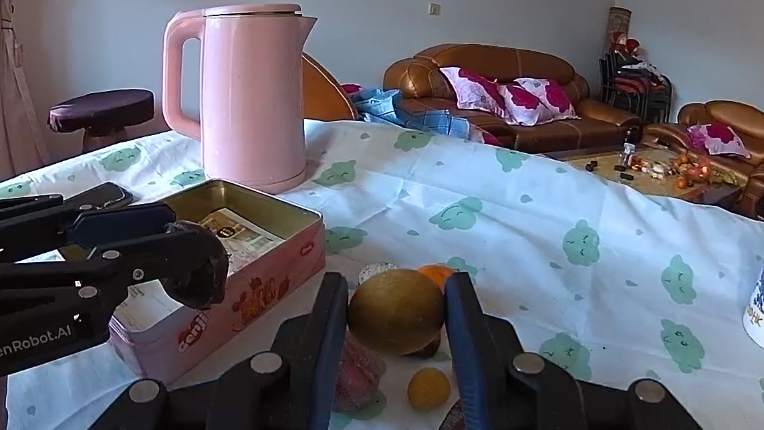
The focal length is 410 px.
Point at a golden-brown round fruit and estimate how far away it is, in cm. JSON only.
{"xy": [396, 310], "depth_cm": 10.8}
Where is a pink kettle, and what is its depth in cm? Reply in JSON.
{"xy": [248, 126], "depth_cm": 46.1}
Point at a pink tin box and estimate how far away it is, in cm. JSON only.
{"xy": [159, 335], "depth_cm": 20.2}
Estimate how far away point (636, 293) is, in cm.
33.4
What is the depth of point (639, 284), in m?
0.351
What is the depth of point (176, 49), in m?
0.453
